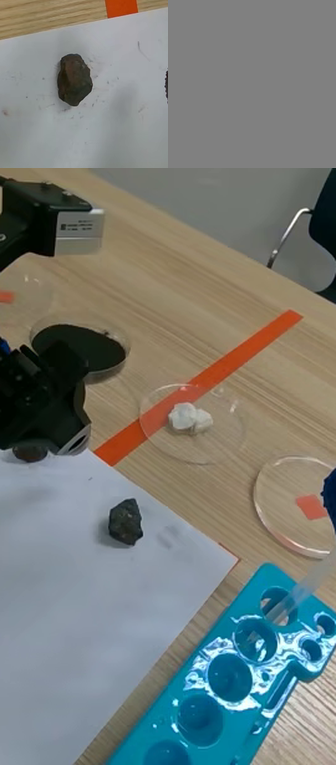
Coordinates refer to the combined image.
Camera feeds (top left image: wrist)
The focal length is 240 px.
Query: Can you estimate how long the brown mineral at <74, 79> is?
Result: Estimated 1.2 inches.
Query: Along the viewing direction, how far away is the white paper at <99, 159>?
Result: The depth is 6.3 inches.
